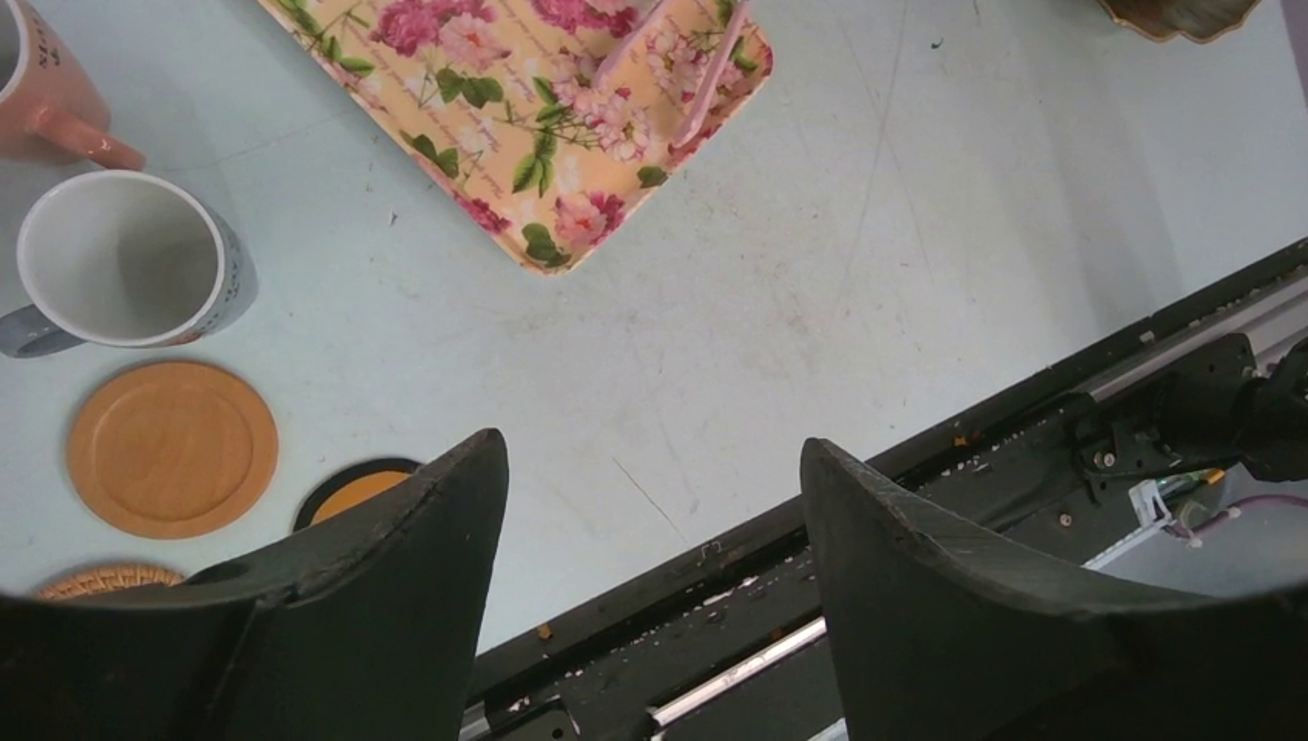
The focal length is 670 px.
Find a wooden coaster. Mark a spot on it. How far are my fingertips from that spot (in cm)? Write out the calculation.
Where the fingertips would meet: at (647, 451), depth ≈ 14.9 cm
Wooden coaster: at (175, 428), depth ≈ 33.0 cm
Ahead = object depth - fingertip depth = 33.0 - 14.9 = 18.1 cm
Right of the fingertips ≈ -24.0 cm
Down from the fingertips ≈ 1.0 cm
Straight-line distance = √(ahead² + right² + down²) = √(18.1² + (-24.0)² + 1.0²) = 30.1 cm
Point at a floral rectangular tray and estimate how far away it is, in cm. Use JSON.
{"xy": [465, 73], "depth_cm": 37.2}
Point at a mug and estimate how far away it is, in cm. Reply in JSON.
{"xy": [133, 263], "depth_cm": 29.9}
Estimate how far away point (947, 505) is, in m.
0.472
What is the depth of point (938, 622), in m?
0.077
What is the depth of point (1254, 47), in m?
0.569
